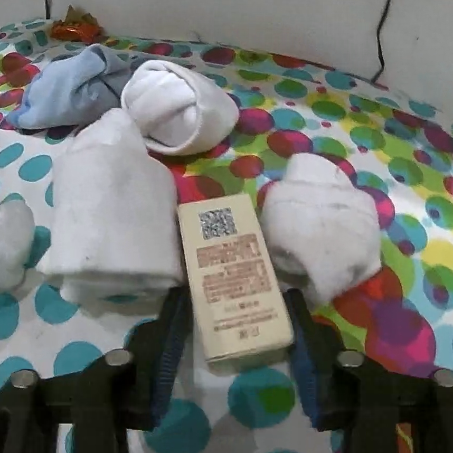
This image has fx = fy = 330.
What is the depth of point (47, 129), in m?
0.20
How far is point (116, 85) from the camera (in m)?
0.19
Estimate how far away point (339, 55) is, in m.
0.24
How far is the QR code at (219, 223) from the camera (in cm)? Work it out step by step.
Real span ~ 1.2 cm
Edge pixels: (201, 227), (233, 220)
Span in pixels = sqrt((233 - 201)**2 + (227 - 220)**2) = 33 px
Depth = focal length * real span / span in pixels = 330 * 1.2 / 33 = 12.0 cm
